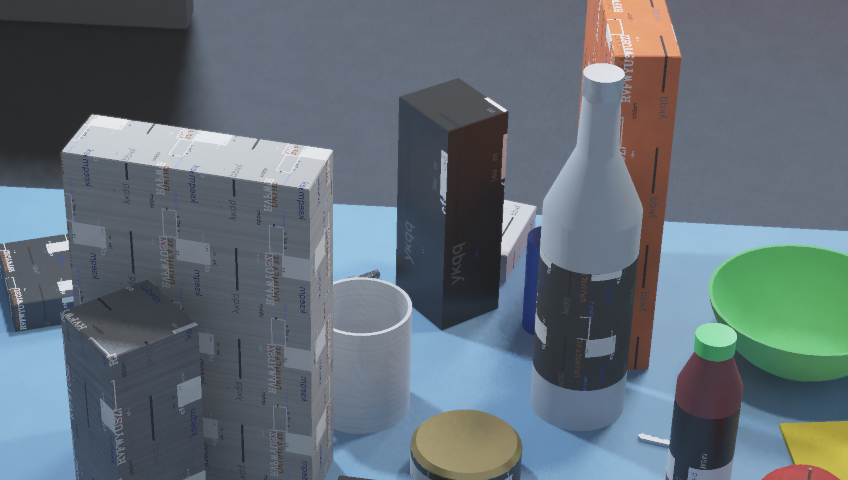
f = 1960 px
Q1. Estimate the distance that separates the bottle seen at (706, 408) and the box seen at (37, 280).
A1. approximately 59 cm

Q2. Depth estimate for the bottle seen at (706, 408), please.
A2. approximately 143 cm

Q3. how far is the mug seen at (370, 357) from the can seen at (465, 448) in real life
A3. approximately 10 cm

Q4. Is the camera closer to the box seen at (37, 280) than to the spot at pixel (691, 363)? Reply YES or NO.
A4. NO

